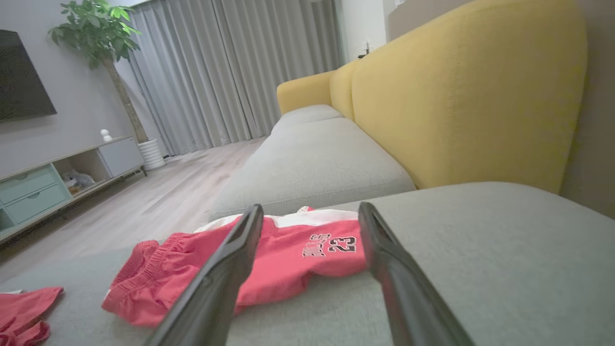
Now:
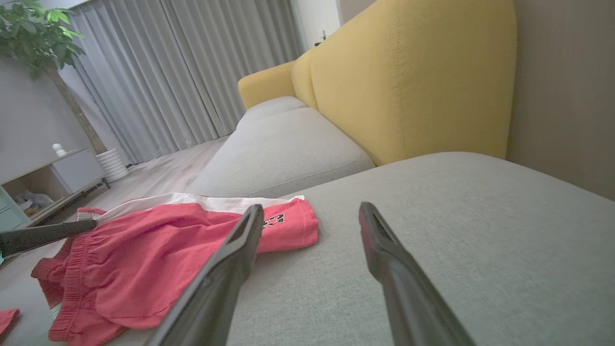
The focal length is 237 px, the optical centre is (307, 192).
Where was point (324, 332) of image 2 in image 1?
out of view
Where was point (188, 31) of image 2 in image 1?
[235, 35]
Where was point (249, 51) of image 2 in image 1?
[290, 58]
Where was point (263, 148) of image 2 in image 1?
[300, 156]
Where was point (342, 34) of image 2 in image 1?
[391, 49]
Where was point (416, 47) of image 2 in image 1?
[477, 70]
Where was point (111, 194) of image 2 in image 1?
[147, 182]
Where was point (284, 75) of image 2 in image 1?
[323, 84]
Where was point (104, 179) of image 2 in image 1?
[142, 166]
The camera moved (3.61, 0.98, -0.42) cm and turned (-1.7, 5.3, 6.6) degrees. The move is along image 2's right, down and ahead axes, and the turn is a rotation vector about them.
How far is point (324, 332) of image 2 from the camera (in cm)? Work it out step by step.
Same point in image 1: out of view, so can't triangulate
Estimated depth: about 19.3 cm
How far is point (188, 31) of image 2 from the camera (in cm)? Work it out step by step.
Same point in image 1: (235, 35)
Lens distortion: small
Corrected for the turn = (235, 35) rotated by (1.7, -5.3, -6.6) degrees = (189, 30)
Disparity in x = 189 - 188 = 1 px, too small to triangulate
Estimated depth: about 297.5 cm
